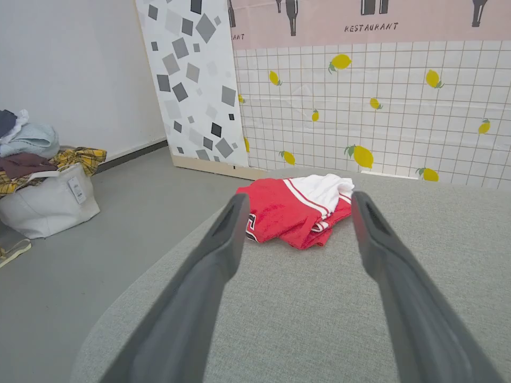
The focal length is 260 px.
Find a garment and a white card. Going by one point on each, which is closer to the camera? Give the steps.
Garment: at (297, 205), depth ≈ 37.6 cm
White card: at (75, 186), depth ≈ 111.4 cm
Depths: 37.6 < 111.4
Closer to the camera: garment
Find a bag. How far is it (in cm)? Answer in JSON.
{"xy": [47, 208], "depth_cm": 105.1}
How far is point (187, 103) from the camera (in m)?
1.353
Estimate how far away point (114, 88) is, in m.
1.604
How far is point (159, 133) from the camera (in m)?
1.960
